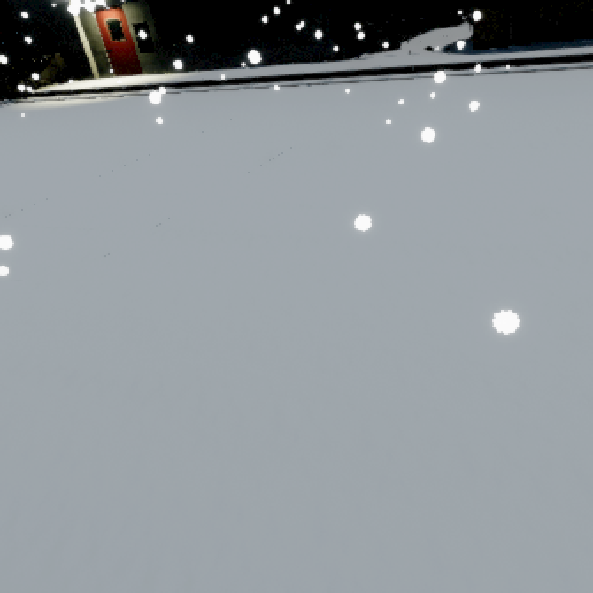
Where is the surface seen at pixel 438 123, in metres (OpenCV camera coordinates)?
(2.65, -3.20, 10.29)

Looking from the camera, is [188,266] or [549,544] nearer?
[549,544]

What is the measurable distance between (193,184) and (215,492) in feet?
21.7

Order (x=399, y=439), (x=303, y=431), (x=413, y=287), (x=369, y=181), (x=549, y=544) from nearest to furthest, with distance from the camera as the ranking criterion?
(x=549, y=544) → (x=399, y=439) → (x=303, y=431) → (x=413, y=287) → (x=369, y=181)

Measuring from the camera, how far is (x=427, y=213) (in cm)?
652

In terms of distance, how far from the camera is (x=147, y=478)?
3.56m

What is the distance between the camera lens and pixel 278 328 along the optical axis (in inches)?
191

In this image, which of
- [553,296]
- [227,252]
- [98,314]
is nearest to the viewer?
[553,296]

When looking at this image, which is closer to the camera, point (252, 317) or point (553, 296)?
point (553, 296)

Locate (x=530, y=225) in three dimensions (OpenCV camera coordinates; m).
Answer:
(2.48, -0.75, 5.73)

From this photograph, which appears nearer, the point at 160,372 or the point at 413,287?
the point at 160,372

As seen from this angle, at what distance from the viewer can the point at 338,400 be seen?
12.6 feet

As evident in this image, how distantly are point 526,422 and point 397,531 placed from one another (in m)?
1.10

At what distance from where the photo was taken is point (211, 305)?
214 inches

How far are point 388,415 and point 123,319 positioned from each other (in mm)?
2944

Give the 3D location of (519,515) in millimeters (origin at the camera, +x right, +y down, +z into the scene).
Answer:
(1143, 1122, 2739)

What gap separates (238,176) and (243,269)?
363 centimetres

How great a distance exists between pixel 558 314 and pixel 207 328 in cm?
293

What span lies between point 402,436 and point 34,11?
26.1 metres

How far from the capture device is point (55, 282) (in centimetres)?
662

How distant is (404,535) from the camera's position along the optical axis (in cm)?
280

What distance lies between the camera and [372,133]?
1034 centimetres

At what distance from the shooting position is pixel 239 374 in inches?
171
